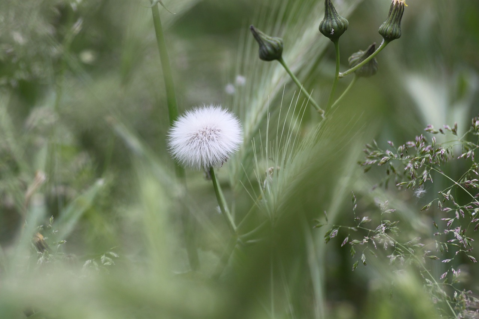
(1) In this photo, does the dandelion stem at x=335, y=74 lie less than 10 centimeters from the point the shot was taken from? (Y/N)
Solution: N
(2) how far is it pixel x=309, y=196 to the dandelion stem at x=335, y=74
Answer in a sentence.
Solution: Taking depth into account, pixel x=309, y=196 and the dandelion stem at x=335, y=74 are 7.5 centimeters apart.
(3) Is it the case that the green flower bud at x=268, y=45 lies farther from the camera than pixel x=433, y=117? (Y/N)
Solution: N
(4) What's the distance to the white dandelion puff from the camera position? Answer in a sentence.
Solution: The white dandelion puff lies at roughly 17.7 centimeters from the camera.
